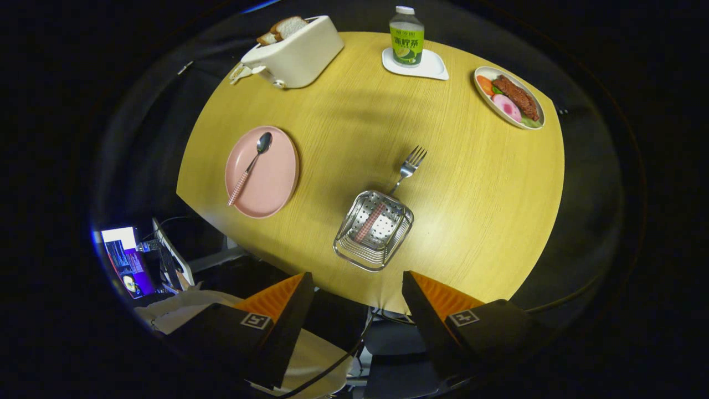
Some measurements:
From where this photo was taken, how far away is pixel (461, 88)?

247 mm

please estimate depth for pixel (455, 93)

252 mm

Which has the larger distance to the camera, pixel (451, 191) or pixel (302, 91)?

pixel (302, 91)

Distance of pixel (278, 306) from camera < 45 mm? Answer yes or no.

no

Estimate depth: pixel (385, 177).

298 mm

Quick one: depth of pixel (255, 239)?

367 mm

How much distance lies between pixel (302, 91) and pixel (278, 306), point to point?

442 mm

